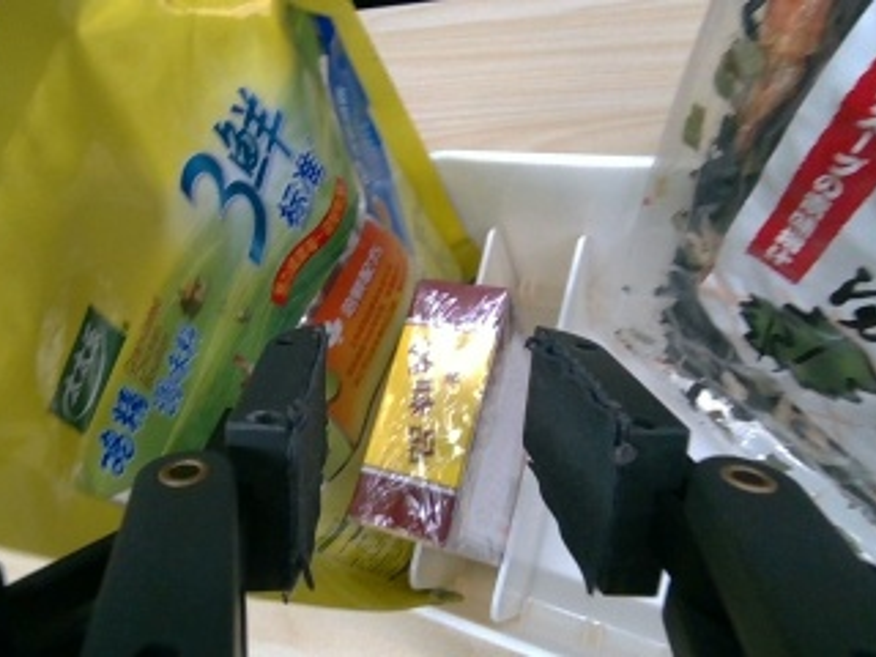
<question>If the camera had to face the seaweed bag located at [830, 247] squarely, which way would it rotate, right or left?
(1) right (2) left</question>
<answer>1</answer>
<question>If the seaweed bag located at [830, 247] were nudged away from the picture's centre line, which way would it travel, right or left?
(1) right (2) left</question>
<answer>1</answer>
